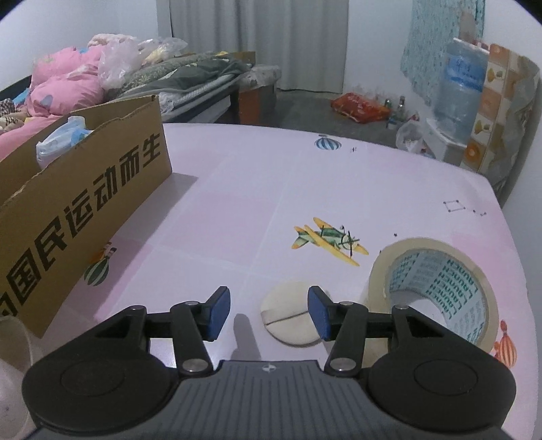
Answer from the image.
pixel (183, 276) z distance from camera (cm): 20.0
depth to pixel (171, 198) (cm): 27.7
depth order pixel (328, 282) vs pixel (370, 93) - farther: pixel (370, 93)
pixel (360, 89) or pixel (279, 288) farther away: pixel (360, 89)
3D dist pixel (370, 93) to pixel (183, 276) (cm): 241.7
